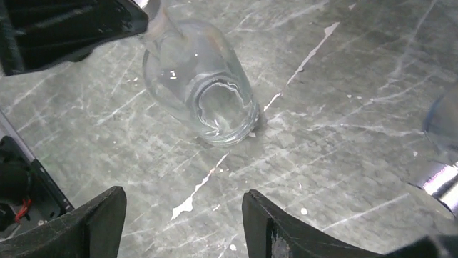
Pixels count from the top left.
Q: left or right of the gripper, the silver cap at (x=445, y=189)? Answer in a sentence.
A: In the photo, the silver cap at (x=445, y=189) is found to the right of the gripper.
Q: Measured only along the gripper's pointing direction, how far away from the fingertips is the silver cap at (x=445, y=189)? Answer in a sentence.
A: Projected onto the approach axis, the distance from the fingertips to the silver cap at (x=445, y=189) comes to 1.0 inches.
